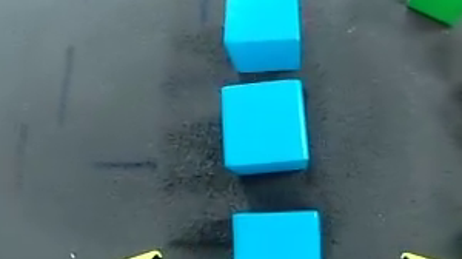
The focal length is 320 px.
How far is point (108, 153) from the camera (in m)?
0.145
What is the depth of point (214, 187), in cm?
14.1
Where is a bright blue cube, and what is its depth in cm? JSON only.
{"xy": [262, 40], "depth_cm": 12.3}
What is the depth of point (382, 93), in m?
0.147
